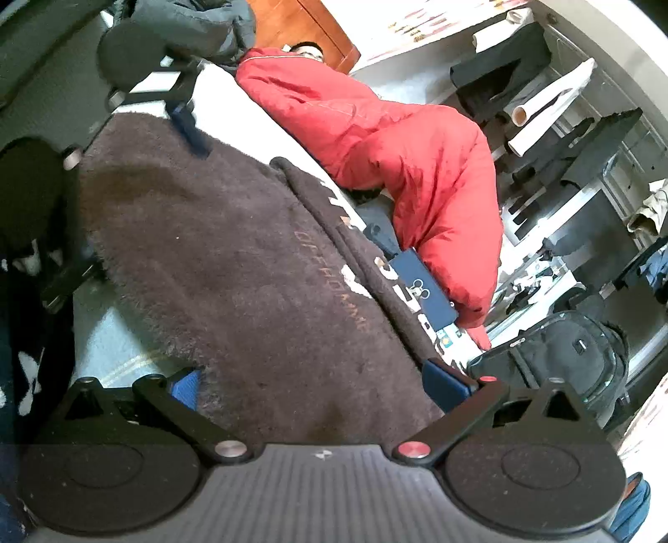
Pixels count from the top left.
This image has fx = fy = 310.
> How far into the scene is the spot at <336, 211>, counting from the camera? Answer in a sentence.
The distance from the camera to the spot at <336, 211> is 551 mm.
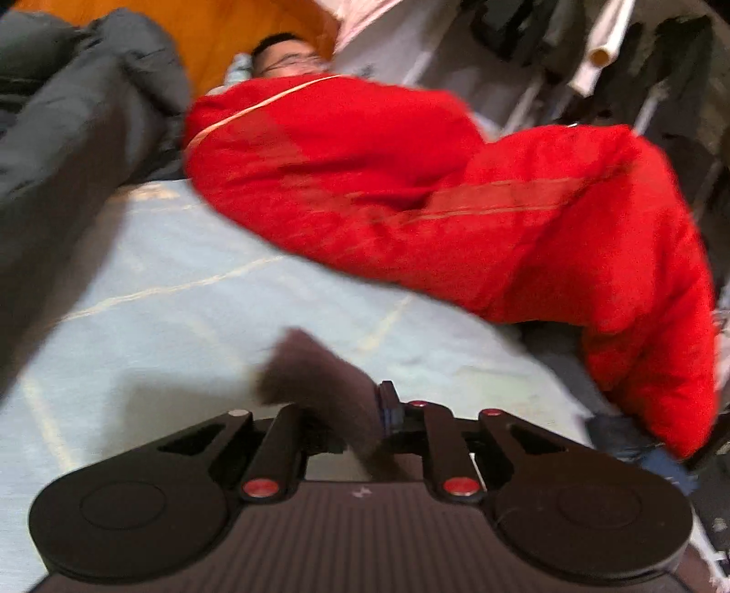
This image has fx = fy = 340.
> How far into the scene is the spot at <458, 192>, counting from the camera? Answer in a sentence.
The distance from the camera to the spot at <458, 192> is 398 mm.
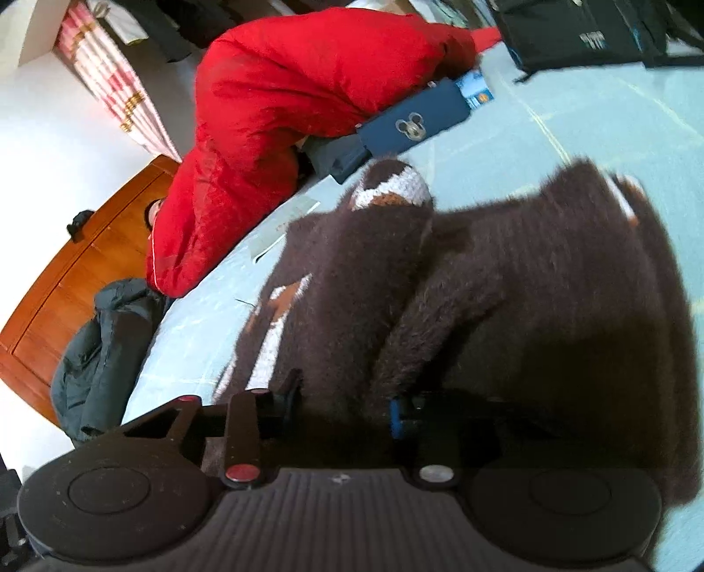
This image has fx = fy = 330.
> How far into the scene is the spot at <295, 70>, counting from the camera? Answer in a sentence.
The distance from the camera to the spot at <295, 70> is 575 mm.
